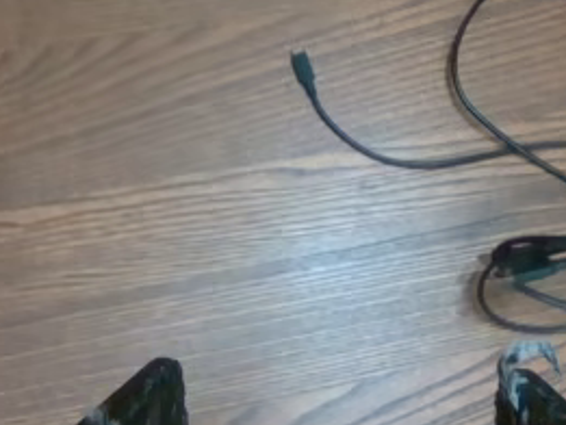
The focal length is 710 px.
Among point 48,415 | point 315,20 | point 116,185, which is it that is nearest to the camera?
point 48,415

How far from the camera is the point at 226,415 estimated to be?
47.4cm

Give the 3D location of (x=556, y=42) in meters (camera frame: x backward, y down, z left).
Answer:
(-0.553, -0.140, -0.225)

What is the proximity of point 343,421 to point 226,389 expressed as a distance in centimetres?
8.0

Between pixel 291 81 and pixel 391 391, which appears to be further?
pixel 291 81

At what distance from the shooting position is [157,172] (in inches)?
20.23

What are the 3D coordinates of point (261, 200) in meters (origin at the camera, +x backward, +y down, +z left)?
(-0.511, -0.009, 0.014)

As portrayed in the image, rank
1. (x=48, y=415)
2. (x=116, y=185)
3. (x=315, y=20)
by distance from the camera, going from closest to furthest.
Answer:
1. (x=48, y=415)
2. (x=116, y=185)
3. (x=315, y=20)

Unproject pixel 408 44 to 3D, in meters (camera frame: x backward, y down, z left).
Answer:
(-0.548, -0.134, -0.100)

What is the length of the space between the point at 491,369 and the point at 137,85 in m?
0.33

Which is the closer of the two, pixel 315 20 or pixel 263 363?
pixel 263 363

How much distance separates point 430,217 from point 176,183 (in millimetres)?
185

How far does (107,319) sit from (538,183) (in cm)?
32.5

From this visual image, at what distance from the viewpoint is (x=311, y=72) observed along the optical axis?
536mm

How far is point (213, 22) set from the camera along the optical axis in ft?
1.79

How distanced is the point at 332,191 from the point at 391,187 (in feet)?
0.14

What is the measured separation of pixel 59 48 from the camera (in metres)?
0.54

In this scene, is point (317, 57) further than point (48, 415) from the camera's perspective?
Yes

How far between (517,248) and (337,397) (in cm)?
15.5

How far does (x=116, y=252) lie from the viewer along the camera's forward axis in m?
0.50

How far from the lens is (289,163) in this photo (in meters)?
0.52

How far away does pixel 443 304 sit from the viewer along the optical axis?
1.625ft

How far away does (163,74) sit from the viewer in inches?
21.01
